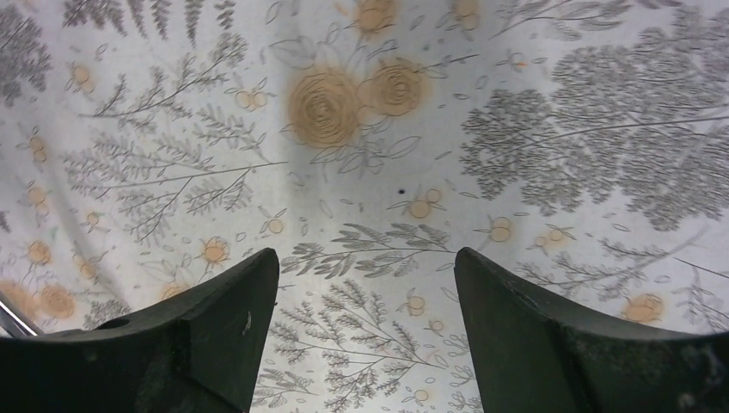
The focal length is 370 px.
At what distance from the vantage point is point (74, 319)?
0.278 m

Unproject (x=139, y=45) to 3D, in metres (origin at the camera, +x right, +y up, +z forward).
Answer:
(-0.133, 0.096, 0.214)

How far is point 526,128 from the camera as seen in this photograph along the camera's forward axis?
0.194 meters

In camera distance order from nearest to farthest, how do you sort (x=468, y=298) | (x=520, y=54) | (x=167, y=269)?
(x=468, y=298) → (x=520, y=54) → (x=167, y=269)

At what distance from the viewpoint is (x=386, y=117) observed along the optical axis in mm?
204

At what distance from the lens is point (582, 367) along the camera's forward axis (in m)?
0.061

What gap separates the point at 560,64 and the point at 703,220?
11.2 cm

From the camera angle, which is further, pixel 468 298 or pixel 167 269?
pixel 167 269

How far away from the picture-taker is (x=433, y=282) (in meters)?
0.225

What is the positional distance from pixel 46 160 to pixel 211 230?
0.121 m

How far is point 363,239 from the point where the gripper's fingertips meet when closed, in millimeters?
76

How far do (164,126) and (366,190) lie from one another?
0.130 m

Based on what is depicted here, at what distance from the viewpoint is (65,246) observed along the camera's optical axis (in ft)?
0.856

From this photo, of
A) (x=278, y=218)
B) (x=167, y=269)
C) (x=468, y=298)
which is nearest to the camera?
(x=468, y=298)

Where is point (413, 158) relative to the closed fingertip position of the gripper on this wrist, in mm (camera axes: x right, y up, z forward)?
(26, 47, 58)

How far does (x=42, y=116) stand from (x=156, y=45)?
0.097 metres

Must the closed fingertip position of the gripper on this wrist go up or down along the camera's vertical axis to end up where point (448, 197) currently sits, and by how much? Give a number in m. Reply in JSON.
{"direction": "up", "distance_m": 0.026}

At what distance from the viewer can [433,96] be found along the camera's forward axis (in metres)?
0.197

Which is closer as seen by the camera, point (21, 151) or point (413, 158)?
point (413, 158)

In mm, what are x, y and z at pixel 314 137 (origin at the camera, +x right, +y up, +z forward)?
(-31, 42, 213)

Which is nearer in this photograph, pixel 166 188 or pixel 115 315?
pixel 166 188

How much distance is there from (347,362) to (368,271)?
0.070 metres

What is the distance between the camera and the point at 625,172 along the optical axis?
0.192 meters

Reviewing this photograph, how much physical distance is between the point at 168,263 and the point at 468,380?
0.702 ft

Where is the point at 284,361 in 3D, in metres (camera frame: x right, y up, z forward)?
(-0.058, -0.105, 0.258)

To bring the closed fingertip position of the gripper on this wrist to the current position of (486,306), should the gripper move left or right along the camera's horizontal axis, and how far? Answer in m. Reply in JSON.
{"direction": "right", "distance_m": 0.036}

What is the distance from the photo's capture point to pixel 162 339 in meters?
0.068
